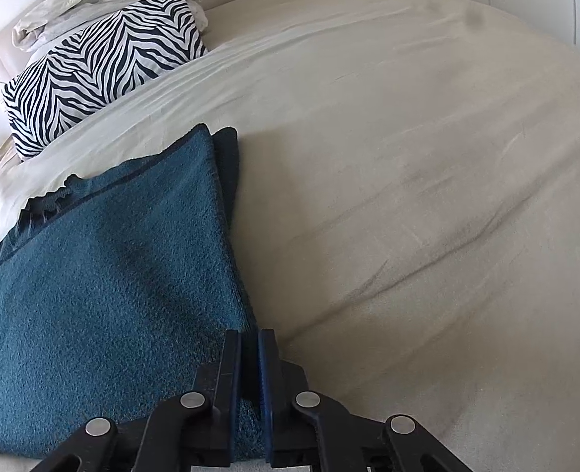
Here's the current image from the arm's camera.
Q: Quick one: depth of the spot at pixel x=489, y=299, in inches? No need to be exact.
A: approximately 5 inches
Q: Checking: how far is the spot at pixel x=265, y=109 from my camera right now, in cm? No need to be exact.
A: approximately 29 centimeters
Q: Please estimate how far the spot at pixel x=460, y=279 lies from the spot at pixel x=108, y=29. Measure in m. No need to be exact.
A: approximately 0.86 meters
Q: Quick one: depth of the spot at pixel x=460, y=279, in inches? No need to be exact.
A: approximately 6 inches
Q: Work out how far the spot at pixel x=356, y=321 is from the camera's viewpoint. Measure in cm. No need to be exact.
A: approximately 14 centimeters
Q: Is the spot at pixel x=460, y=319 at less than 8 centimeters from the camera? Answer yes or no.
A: no
